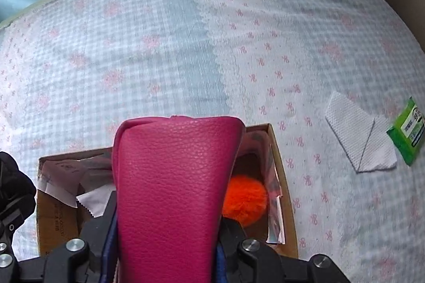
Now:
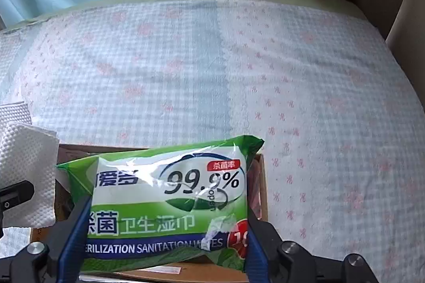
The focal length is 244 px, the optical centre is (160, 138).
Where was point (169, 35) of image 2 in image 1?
[138, 10]
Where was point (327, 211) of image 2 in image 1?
[345, 169]
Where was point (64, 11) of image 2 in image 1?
[25, 11]
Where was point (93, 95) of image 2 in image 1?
[71, 92]
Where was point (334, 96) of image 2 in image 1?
[329, 44]
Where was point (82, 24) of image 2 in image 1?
[45, 19]
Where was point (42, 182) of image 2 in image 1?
moved
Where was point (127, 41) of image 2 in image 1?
[95, 25]
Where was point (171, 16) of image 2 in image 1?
out of view
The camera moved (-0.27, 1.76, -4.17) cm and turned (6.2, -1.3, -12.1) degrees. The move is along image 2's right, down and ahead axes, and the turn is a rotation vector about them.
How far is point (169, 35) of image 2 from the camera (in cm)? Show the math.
Match in image 1: (138, 10)
Lens distortion: too large to triangulate
Depth by eye ~ 56.9 cm
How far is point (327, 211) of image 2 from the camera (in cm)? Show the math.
Match in image 1: (345, 169)
Lens distortion: too large to triangulate
Depth by eye ~ 32.4 cm
